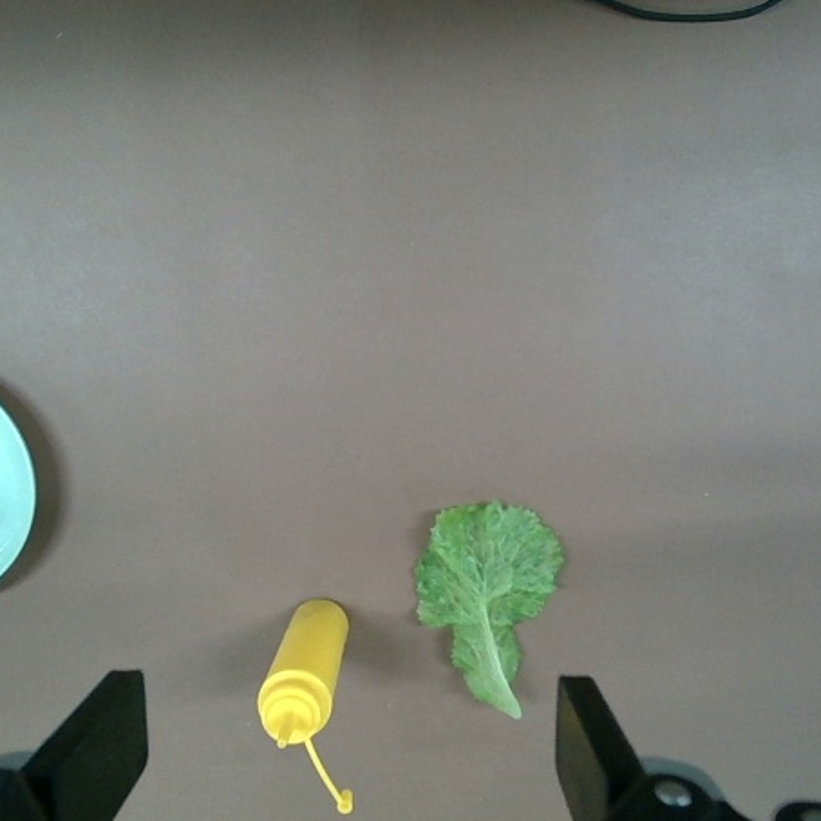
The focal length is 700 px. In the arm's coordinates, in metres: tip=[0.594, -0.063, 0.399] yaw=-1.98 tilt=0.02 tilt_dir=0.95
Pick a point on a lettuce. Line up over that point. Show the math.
Lettuce: pixel (485, 575)
Spot straight below the gripper: (393, 456)
Gap right in the image ≈ 0.071 m
Gap up in the image ≈ -0.093 m
Image right, in the arm's axes = (cos(yaw), sin(yaw)) = (cos(-1.98), sin(-1.98)) = (-0.398, -0.917)
Image up, in the arm's axes = (-sin(yaw), cos(yaw)) = (0.917, -0.398)
Move = gap right × image right + gap up × image up = 0.071 × (-0.398, -0.917) + (-0.093) × (0.917, -0.398) = (-0.114, -0.028) m
New position = tip + move = (0.594, -0.063) + (-0.114, -0.028) = (0.480, -0.091) m
Distance to move = √((-0.114)² + (-0.028)²) = 0.117 m
Lined up before the move (within 0.02 m)? 0.117 ≥ 0.02, so no
